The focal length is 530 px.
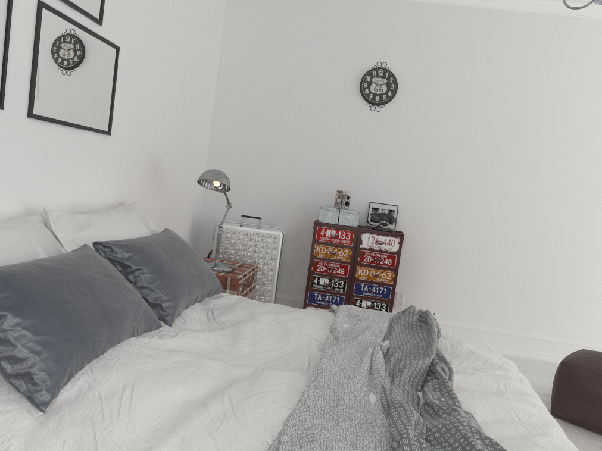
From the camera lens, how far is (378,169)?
4.63 metres

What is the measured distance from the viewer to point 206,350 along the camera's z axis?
2.11 meters

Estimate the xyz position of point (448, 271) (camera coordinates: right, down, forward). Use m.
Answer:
(1.29, 0.40, 4.62)

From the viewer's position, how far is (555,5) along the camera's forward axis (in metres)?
4.35

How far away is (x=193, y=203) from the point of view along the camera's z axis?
4.61 metres

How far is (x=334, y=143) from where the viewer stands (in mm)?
4661

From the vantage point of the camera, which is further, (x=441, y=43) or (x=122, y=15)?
(x=441, y=43)

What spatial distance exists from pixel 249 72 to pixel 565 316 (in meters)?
3.48

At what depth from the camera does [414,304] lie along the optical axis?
4666 millimetres

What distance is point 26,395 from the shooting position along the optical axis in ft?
4.61

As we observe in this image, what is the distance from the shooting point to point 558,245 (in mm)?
4492

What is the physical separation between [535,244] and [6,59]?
13.4ft

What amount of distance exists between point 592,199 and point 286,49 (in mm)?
2906

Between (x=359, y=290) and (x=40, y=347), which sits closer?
(x=40, y=347)

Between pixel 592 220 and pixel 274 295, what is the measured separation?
2.77m

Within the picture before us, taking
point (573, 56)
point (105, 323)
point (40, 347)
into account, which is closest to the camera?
point (40, 347)

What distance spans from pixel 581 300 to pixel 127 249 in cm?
386

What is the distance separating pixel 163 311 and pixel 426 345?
1.20m

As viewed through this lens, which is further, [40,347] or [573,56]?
[573,56]

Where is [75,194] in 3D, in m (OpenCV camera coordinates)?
(-1.15, -0.16, 2.69)

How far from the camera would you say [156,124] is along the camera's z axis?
3.58 m

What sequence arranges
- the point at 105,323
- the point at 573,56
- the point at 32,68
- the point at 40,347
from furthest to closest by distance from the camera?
the point at 573,56
the point at 32,68
the point at 105,323
the point at 40,347

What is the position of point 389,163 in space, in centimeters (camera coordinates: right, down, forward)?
(78, -54, 461)
